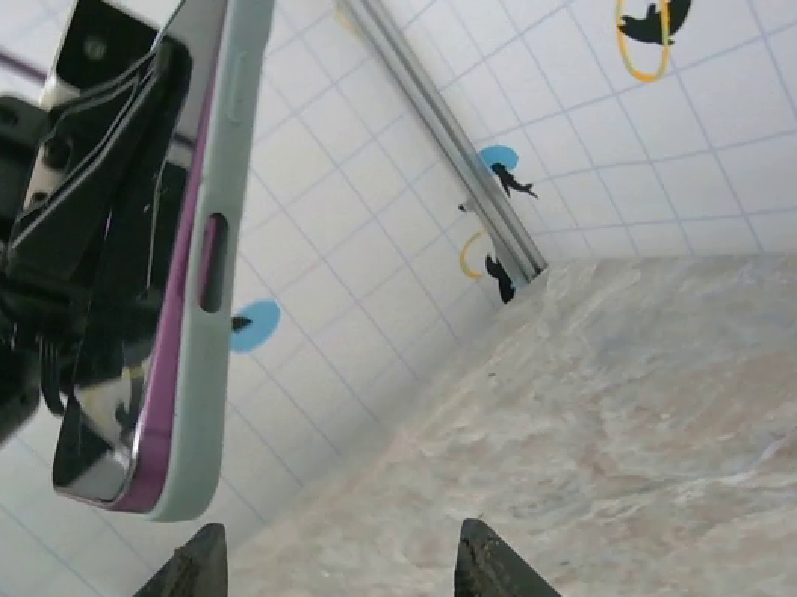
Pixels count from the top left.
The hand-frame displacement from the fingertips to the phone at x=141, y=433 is 4 centimeters left, 1 centimeter up and 2 centimeters forward.
